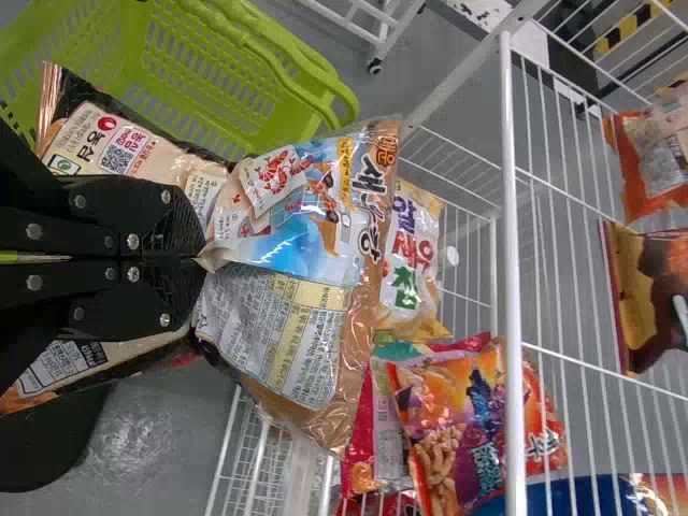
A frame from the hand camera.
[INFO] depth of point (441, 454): 43.4 centimetres
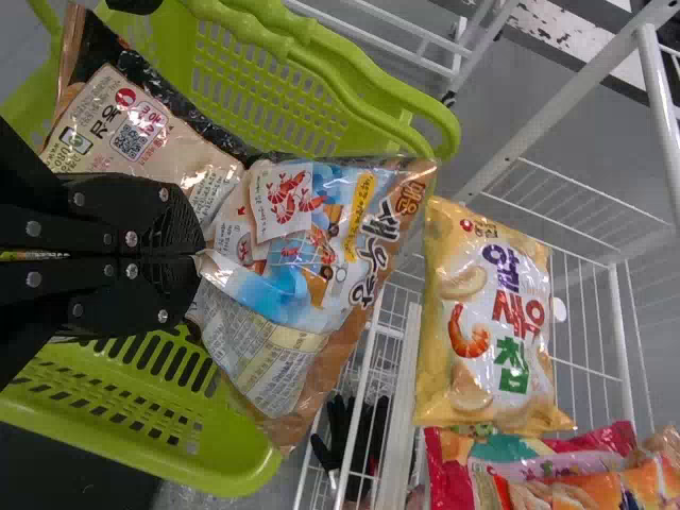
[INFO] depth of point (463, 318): 40.6 centimetres
